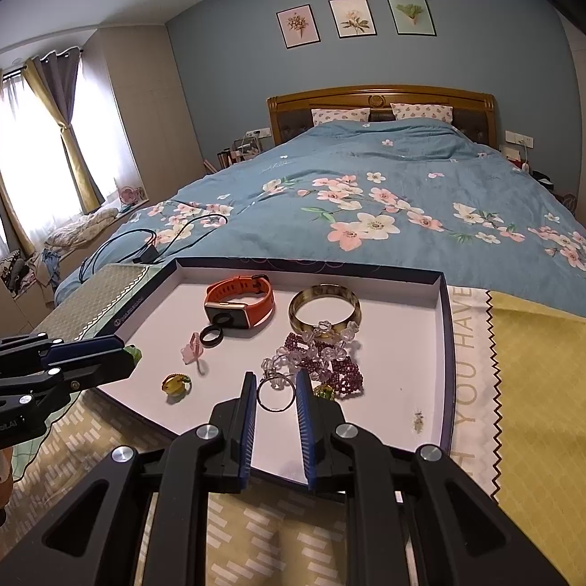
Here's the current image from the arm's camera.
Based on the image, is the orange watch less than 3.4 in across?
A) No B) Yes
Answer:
B
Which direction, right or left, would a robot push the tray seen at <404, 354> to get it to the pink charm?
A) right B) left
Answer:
B
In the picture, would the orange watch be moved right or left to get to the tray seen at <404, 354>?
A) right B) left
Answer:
A
